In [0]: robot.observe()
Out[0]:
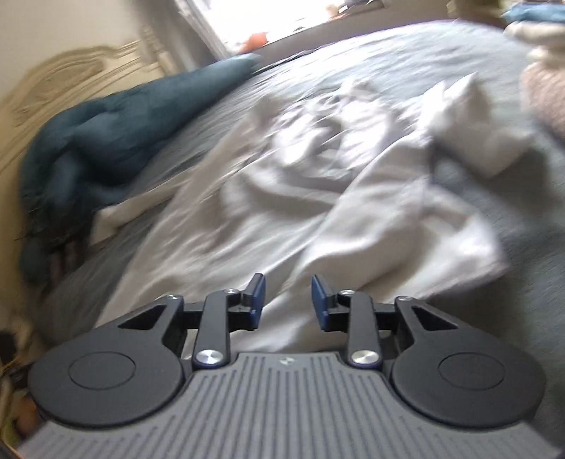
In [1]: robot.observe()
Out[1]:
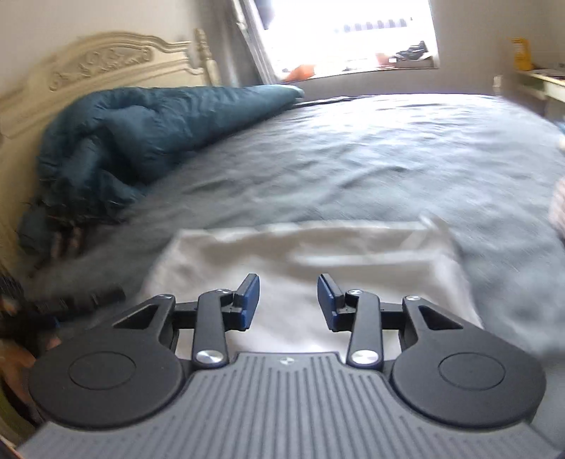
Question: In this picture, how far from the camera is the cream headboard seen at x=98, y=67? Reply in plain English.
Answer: That's 96.8 centimeters.

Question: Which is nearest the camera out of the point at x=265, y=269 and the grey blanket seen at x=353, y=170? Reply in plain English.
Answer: The point at x=265, y=269, it seems.

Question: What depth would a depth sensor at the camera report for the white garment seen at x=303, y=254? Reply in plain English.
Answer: Close to 32.5 centimeters.

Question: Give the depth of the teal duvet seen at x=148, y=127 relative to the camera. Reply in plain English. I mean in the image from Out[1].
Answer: I'd estimate 83.0 centimeters.

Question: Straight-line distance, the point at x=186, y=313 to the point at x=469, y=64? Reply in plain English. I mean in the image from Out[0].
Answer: ~72.8 centimeters

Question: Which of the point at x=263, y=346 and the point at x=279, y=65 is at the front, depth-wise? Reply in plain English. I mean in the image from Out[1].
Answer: The point at x=263, y=346 is nearer.

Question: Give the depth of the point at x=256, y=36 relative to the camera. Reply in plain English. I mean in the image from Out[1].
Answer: Depth: 189.9 centimeters.

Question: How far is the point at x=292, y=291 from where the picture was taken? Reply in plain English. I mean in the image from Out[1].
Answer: I'd say 27.6 centimeters.

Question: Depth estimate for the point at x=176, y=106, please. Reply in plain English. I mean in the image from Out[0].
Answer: 101.8 centimeters from the camera.

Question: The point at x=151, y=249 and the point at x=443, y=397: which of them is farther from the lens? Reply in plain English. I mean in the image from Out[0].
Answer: The point at x=151, y=249, it's more distant.

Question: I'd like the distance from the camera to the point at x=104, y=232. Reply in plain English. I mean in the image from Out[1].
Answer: It's roughly 61.3 centimeters from the lens.

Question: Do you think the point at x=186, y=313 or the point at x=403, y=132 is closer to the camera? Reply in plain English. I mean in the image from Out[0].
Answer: Pretty sure it's the point at x=186, y=313.

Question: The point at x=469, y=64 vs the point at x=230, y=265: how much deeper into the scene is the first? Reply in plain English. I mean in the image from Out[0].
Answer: It's 15.1 centimeters farther away.

